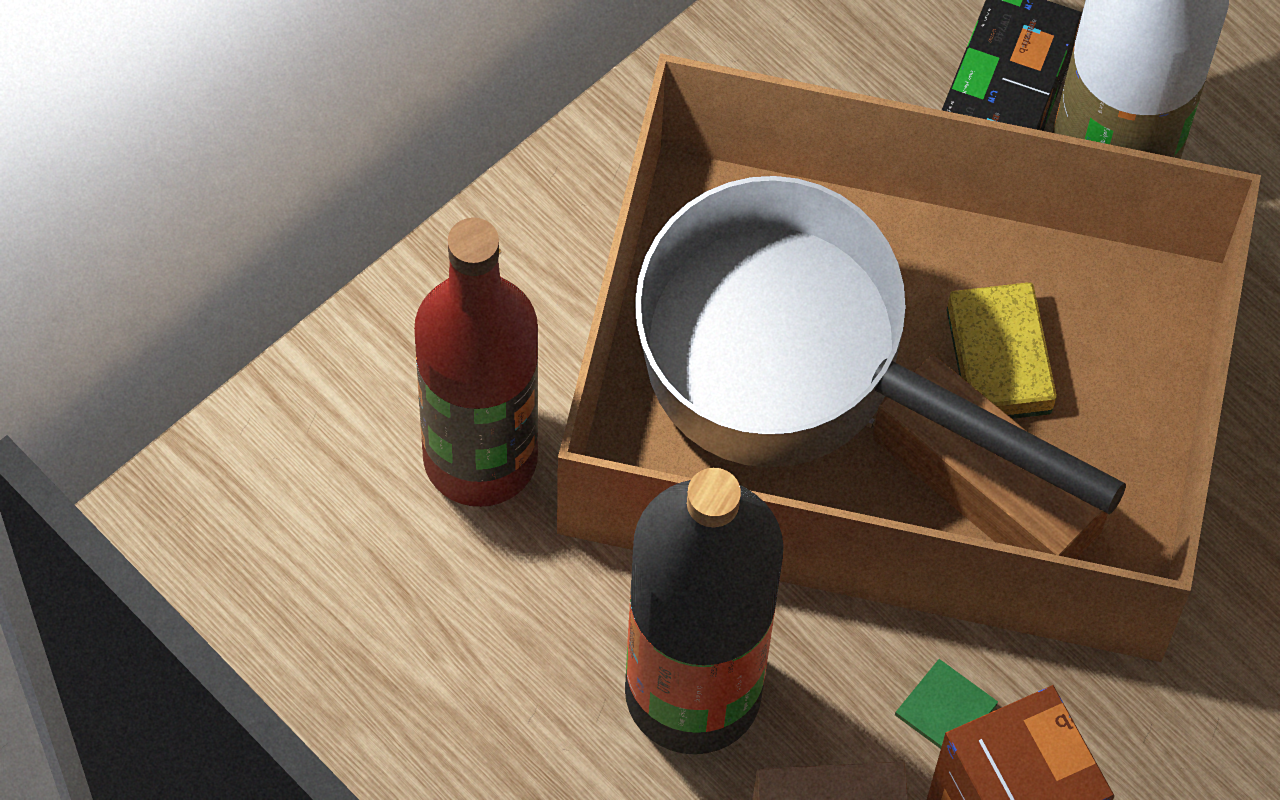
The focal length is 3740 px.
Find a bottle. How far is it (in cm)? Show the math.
Position in the image: (477, 375)
Edge pixels: (416, 362), (537, 362)
Size in pixels = 537 − 416 = 121 px
Actual size ≈ 7.4 cm
Distance = focal length × actual size / size in pixels = 3740 × 7.4 / 121 = 228.7 cm
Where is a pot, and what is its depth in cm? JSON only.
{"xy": [800, 335], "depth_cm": 244.9}
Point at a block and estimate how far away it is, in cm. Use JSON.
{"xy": [985, 476], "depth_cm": 240.8}
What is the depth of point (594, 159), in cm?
256.4
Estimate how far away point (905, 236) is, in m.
2.54
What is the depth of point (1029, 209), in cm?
252.9
